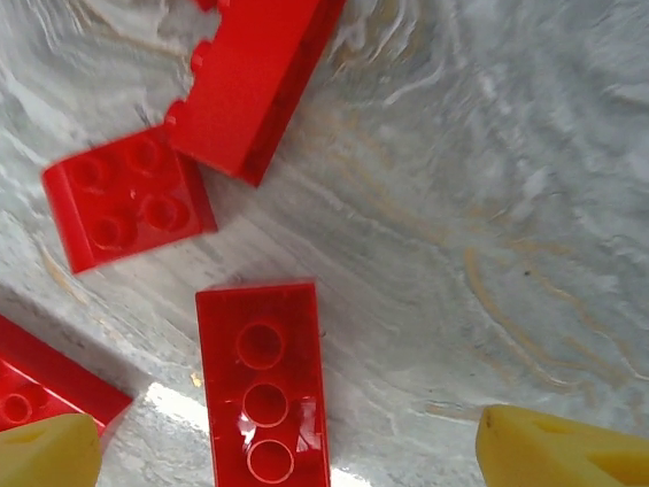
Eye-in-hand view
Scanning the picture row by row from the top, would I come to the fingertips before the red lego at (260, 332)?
no
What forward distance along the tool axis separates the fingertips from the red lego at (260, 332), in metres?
0.032 m
